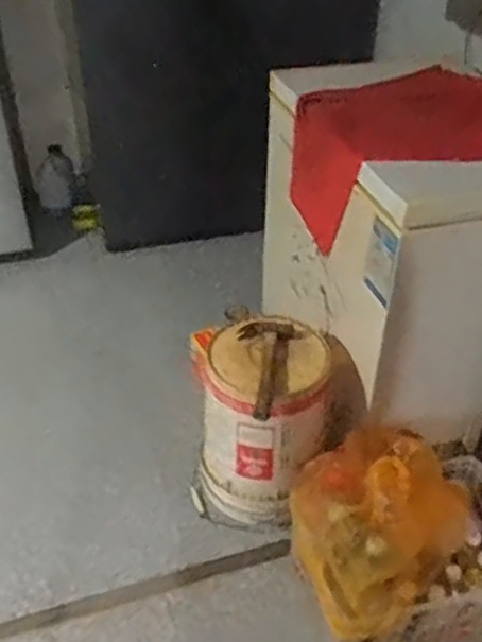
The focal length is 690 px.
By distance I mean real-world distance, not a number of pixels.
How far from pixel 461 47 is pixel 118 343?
1346 millimetres

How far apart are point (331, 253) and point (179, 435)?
0.675 metres

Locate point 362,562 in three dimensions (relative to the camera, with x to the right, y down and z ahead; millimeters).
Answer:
(220, 439, 1241)

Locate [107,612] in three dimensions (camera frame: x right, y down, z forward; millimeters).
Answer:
(-292, 640, 1509)

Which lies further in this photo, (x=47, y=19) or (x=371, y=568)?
(x=47, y=19)

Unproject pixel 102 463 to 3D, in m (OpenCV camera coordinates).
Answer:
(-0.365, 0.376, 1.828)

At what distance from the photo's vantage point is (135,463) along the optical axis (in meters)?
1.828

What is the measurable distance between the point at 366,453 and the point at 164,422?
699 mm

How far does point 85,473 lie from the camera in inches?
71.10

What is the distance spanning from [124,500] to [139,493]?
41 mm

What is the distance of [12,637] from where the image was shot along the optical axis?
1.477 metres

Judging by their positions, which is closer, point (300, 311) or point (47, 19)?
point (300, 311)

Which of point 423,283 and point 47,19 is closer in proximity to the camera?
point 423,283

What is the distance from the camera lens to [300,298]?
1794 millimetres

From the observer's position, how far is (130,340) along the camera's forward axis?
221.9 centimetres

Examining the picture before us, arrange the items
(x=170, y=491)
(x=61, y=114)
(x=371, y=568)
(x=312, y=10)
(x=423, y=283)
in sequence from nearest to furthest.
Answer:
1. (x=371, y=568)
2. (x=423, y=283)
3. (x=170, y=491)
4. (x=312, y=10)
5. (x=61, y=114)

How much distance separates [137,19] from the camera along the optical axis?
245.5 cm

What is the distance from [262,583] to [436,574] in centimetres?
40.2

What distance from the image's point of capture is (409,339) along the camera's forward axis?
65.90 inches

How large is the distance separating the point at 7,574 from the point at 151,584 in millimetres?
323

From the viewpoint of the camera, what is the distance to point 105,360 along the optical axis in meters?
2.162

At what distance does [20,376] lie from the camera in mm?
2082

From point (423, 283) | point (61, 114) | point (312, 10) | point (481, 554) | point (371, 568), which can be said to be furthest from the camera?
point (61, 114)
